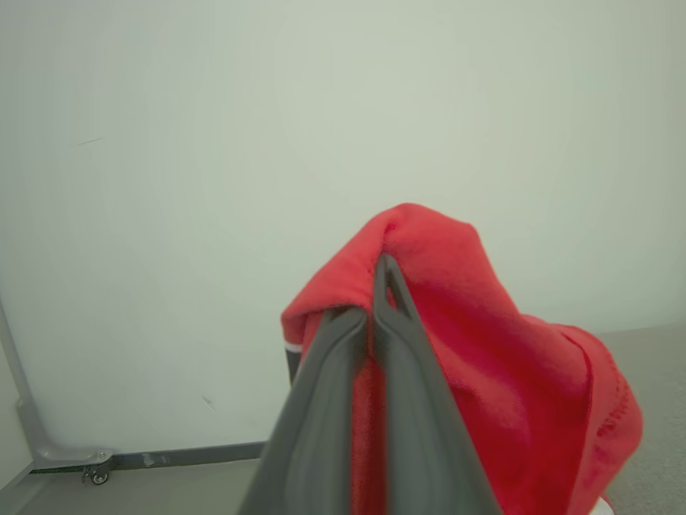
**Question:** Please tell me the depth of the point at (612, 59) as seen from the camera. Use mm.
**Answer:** Roughly 714 mm.

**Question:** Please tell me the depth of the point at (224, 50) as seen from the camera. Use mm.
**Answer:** Roughly 767 mm.

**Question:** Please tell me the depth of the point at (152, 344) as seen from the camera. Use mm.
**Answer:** Roughly 892 mm.

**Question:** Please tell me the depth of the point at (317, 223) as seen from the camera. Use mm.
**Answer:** Roughly 823 mm.

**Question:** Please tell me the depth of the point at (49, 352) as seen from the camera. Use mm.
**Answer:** Roughly 902 mm.

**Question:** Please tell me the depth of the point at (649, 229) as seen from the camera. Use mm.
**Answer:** Roughly 778 mm.

